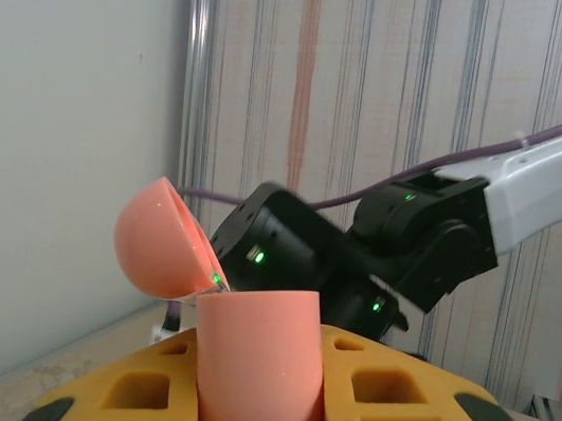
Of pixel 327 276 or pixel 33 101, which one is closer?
pixel 327 276

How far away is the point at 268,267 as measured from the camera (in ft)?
0.768

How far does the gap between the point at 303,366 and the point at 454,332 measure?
2.587ft

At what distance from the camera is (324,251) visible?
251 millimetres

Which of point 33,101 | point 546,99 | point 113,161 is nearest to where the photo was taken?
point 33,101

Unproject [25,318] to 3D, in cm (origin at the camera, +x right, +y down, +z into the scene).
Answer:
(-45.0, 19.1, 70.2)

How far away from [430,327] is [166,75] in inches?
29.63

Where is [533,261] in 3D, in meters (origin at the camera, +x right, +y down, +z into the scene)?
(0.416, 0.084, 0.703)

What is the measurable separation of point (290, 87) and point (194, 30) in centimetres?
26.1

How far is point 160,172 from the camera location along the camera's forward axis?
3.118ft

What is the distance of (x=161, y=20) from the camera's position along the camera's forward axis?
859mm

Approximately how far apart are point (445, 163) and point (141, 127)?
70.8 centimetres

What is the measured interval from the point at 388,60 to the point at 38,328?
80.8cm

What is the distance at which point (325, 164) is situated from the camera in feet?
2.723

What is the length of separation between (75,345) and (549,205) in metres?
0.717

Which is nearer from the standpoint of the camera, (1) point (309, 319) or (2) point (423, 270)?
(1) point (309, 319)

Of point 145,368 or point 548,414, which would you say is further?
point 548,414

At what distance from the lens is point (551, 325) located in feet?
2.307

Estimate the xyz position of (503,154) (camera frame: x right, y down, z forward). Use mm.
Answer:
(158, -40, 301)

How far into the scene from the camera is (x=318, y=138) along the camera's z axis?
0.830 metres

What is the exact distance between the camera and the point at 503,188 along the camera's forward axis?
265 mm

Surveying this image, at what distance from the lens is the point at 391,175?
0.781 meters

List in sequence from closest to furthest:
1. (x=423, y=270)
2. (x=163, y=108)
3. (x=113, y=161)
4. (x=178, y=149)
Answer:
(x=423, y=270) → (x=113, y=161) → (x=163, y=108) → (x=178, y=149)
